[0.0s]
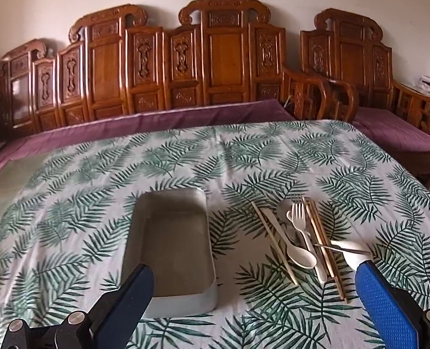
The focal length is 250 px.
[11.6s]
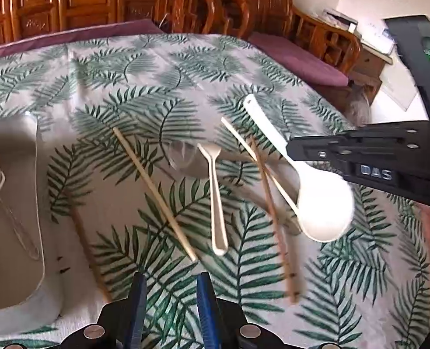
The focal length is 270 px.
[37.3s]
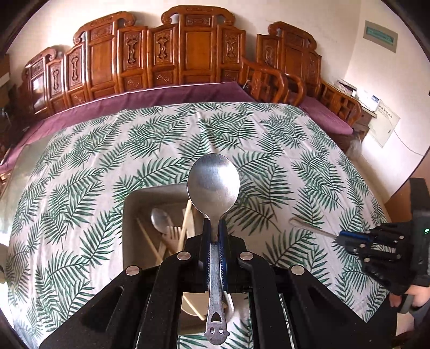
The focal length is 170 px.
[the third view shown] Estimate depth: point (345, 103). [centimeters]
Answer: about 91.7 cm
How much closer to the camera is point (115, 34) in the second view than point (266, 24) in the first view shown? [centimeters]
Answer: 31.2 cm
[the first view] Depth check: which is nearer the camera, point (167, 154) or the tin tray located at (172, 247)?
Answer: the tin tray located at (172, 247)
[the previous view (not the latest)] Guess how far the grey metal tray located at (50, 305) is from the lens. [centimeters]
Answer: about 13.4 cm
